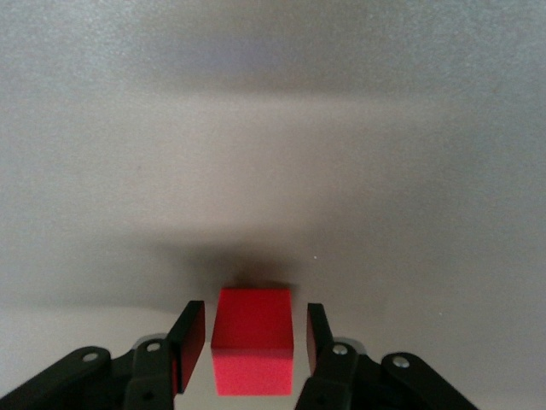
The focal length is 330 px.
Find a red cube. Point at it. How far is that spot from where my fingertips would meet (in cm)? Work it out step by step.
Where the fingertips would meet: pixel (254, 333), depth ≈ 16.4 cm
Red cube: pixel (252, 336), depth ≈ 13.3 cm
Forward = object depth − fingertip depth = 13.3 − 16.4 = -3.1 cm
Right of the fingertips ≈ 0.1 cm
Down from the fingertips ≈ -1.1 cm
Distance = √(forward² + right² + down²) = √((-3.1)² + 0.1² + (-1.1)²) = 3.3 cm
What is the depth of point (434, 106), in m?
0.120
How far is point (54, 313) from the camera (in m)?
0.169
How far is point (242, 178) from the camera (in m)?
0.134
